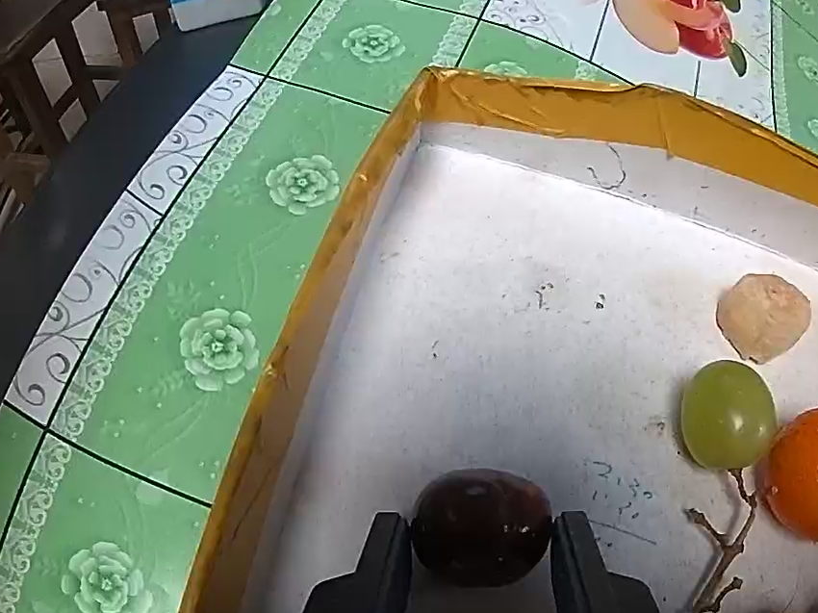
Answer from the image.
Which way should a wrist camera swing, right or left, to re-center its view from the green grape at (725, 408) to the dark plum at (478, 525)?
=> left
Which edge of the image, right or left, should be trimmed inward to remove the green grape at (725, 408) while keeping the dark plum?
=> right
